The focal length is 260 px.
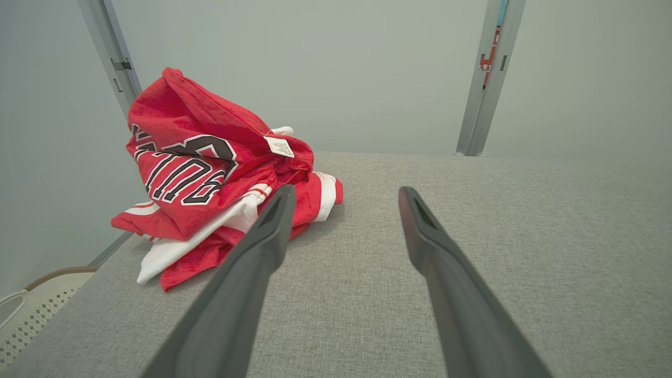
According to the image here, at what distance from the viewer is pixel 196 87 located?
9.92 inches

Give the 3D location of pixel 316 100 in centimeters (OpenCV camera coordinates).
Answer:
(-5.2, -22.6, 70.2)

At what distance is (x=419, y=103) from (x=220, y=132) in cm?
55.4

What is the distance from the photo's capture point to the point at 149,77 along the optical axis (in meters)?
0.726

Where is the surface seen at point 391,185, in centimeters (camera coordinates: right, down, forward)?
(7.6, 0.5, 34.8)

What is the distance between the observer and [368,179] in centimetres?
36.6

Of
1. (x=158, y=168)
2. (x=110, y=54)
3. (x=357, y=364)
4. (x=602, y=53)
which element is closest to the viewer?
(x=357, y=364)

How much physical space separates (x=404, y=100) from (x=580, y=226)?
49.0 centimetres

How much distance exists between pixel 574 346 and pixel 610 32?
735 mm

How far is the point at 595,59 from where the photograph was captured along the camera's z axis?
565mm

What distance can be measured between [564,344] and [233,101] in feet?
2.638

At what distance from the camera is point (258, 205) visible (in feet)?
0.832

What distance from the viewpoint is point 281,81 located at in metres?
0.687

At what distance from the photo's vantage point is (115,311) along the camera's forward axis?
8.53 inches

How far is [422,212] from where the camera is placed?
0.090 metres

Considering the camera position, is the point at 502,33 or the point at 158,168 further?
the point at 502,33

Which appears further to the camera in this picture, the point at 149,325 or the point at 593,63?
the point at 593,63

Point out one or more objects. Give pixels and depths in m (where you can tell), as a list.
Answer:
- red mound (210,179): 0.252 m
- pale perforated basket (31,310)
